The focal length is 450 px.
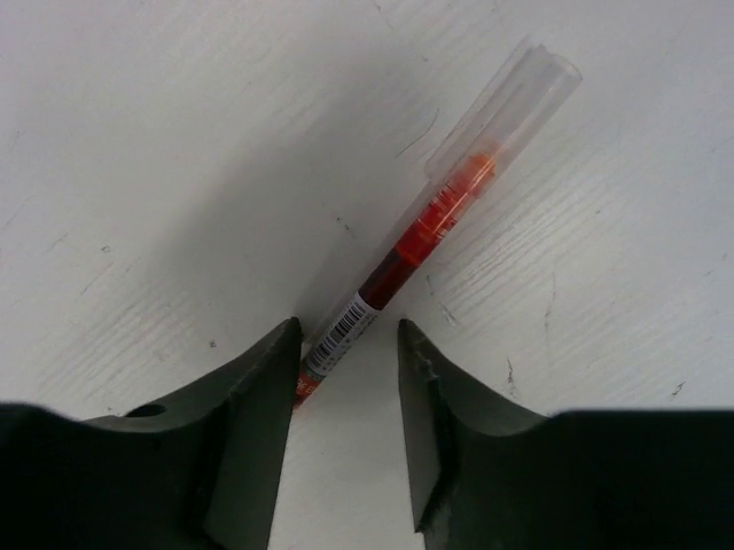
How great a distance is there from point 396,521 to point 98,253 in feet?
0.49

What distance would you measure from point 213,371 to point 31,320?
0.09 meters

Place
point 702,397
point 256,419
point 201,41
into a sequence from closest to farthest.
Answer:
1. point 256,419
2. point 201,41
3. point 702,397

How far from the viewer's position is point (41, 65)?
11.9 cm

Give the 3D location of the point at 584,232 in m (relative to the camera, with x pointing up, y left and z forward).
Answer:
(0.015, -0.066, 0.137)

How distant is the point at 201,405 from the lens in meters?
0.08

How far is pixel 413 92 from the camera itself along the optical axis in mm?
122

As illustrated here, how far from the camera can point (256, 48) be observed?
0.12 metres

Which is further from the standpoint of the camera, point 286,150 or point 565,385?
point 565,385

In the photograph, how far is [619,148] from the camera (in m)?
0.13

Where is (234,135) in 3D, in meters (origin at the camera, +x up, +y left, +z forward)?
(0.041, 0.037, 0.126)

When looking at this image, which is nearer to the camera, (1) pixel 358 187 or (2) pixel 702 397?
(1) pixel 358 187

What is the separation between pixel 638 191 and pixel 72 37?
0.535 ft

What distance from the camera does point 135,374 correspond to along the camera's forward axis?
0.16 meters

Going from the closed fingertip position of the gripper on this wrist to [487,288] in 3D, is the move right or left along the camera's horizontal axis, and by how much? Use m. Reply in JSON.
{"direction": "right", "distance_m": 0.045}

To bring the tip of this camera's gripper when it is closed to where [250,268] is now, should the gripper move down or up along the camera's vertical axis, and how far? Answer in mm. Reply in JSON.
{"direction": "up", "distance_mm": 21}

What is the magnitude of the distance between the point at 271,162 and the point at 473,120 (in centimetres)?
5.8

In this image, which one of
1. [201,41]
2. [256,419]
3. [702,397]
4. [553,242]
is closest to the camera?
[256,419]

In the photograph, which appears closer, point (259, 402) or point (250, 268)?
point (259, 402)

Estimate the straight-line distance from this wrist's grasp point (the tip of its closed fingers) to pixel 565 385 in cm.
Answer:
7.9

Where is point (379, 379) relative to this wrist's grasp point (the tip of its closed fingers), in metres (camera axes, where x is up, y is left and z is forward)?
(-0.018, -0.010, 0.007)

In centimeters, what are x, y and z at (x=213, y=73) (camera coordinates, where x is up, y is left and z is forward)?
(5.6, 4.1, 12.0)

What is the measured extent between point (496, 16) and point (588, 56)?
1.08 inches

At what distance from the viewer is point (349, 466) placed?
0.563 feet

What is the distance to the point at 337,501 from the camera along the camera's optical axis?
0.18 m

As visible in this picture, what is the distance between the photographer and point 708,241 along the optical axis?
138 mm

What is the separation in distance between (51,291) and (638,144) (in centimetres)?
18.5
